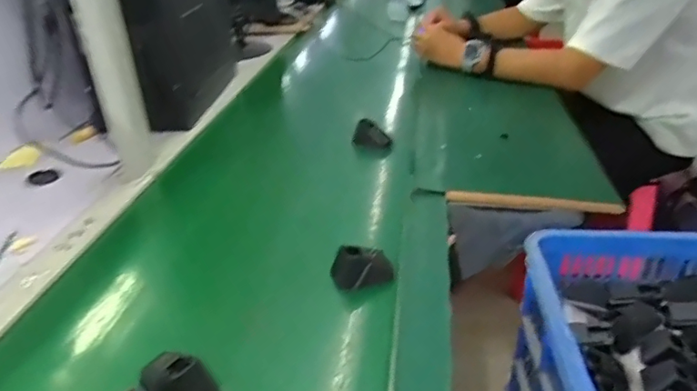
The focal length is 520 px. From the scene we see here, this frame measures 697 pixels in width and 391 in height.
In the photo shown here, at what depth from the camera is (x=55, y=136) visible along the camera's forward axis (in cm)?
92.8

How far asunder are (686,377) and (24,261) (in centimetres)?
75.0

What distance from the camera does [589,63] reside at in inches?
45.31

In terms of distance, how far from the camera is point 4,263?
627 mm

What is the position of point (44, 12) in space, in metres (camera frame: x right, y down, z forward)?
(-0.443, -0.267, 0.757)

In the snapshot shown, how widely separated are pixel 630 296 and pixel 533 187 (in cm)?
59.9

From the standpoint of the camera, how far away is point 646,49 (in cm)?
123.9

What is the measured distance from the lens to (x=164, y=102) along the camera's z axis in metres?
0.946

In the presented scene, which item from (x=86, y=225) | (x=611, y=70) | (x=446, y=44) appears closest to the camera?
(x=86, y=225)

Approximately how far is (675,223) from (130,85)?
4.901ft

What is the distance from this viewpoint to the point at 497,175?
128.6cm

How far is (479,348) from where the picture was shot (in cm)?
132.2

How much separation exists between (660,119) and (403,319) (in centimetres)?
103.8

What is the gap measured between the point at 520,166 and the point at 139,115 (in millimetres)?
842

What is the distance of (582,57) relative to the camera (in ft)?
3.803

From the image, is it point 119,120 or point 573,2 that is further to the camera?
point 573,2

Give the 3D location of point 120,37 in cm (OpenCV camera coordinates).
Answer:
(-32.5, -22.5, 74.2)

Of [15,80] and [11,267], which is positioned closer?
[11,267]

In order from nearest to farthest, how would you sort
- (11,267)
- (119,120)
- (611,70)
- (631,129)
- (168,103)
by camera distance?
1. (11,267)
2. (119,120)
3. (168,103)
4. (611,70)
5. (631,129)

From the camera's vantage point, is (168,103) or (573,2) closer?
(168,103)

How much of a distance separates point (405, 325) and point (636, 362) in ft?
0.920

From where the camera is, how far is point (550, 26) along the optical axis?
160.6 centimetres

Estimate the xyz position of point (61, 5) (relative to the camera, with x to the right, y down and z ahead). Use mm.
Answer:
(-415, -275, 753)
